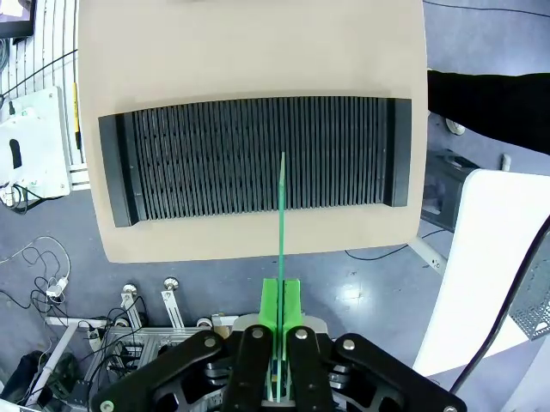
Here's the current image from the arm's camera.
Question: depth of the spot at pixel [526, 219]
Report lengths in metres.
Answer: 0.605 metres from the camera.

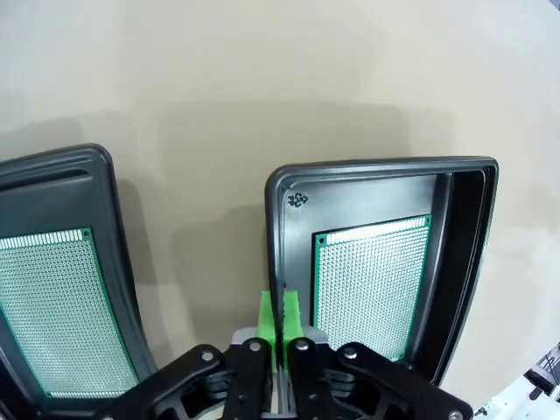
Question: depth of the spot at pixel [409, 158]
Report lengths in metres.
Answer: 0.123 metres from the camera.

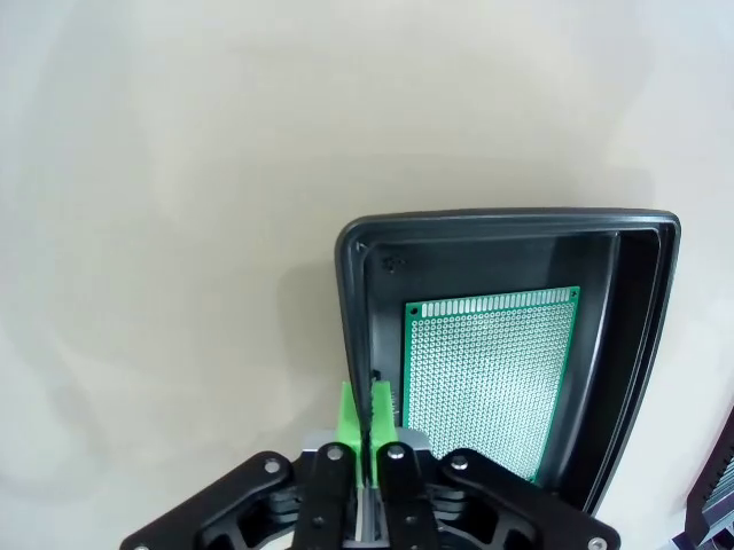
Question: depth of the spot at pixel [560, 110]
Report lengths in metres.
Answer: 0.139 metres from the camera.

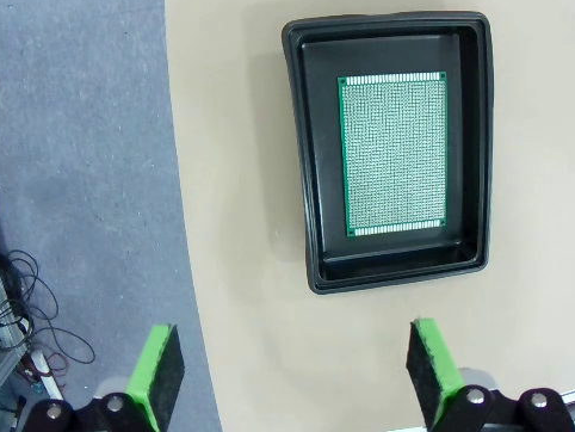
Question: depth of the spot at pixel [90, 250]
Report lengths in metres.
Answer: 1.307 metres from the camera.

